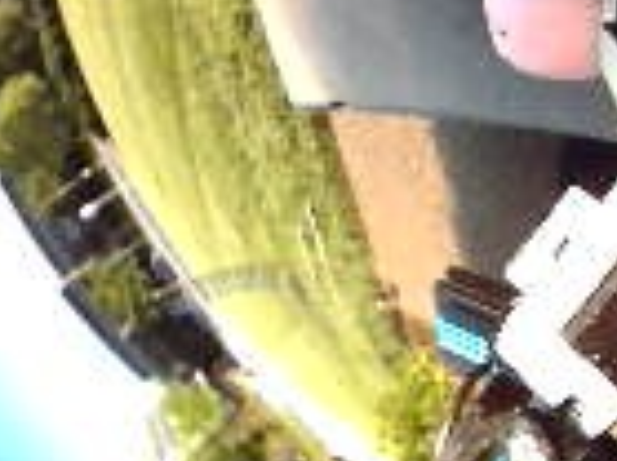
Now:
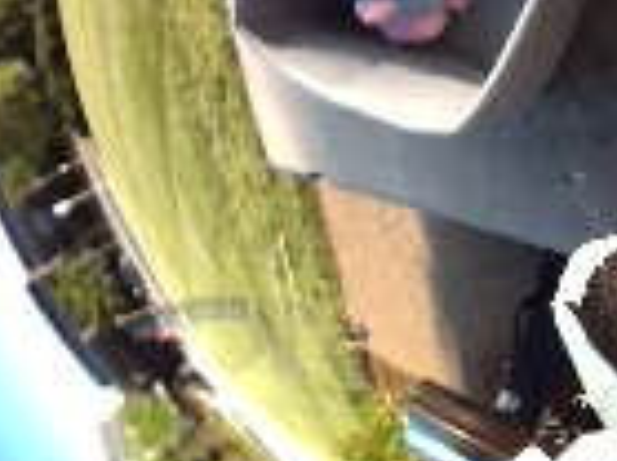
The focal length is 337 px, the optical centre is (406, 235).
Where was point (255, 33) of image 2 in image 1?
out of view
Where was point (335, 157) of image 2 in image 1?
[353, 79]
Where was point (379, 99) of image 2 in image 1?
out of view
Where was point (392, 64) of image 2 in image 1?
out of view
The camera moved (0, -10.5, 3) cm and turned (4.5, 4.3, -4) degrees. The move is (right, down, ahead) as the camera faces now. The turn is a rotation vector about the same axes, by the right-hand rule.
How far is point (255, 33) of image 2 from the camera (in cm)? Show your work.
In image 1: out of view, so can't triangulate
Depth by eye ~ 24.3 cm
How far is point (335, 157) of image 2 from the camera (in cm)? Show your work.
In image 1: (353, 79)
Lens distortion: too large to triangulate
Depth by eye ~ 51.3 cm
